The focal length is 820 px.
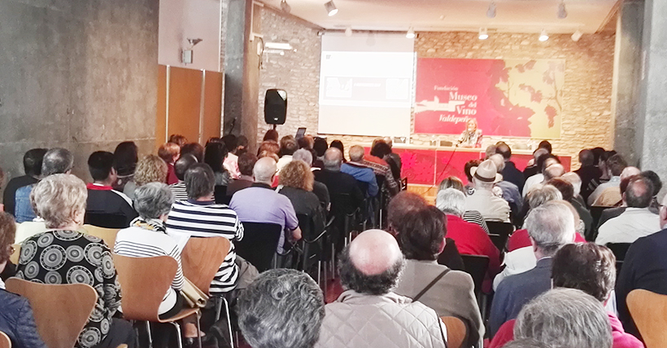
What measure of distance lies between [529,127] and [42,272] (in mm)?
15434

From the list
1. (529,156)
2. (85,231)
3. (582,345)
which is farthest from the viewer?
(529,156)

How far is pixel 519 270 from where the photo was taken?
404 cm

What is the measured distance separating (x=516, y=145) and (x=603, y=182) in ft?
31.6

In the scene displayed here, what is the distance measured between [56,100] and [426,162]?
9109mm

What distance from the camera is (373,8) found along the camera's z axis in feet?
48.2

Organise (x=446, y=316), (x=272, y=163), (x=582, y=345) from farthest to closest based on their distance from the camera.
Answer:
(x=272, y=163) → (x=446, y=316) → (x=582, y=345)

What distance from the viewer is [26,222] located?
455cm

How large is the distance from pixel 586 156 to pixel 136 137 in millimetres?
5464

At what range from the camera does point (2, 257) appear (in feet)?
10.0

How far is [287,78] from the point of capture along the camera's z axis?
56.9 feet

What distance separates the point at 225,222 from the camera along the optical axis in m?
4.98

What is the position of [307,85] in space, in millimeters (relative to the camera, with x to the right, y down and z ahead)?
(-572, -1994, 18455)

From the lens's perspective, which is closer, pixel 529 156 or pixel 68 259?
pixel 68 259

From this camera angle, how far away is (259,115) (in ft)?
52.5

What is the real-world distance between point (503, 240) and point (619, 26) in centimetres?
759

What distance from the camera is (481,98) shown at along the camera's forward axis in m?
18.3

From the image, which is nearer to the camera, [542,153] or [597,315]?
[597,315]

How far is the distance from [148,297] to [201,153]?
3.97 m

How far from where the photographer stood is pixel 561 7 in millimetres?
12087

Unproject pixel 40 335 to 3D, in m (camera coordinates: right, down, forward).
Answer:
(-1.22, 0.67, 3.45)

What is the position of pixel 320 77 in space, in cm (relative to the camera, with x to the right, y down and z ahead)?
(-30, -221, 1885)

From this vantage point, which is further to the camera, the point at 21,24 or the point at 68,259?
the point at 21,24
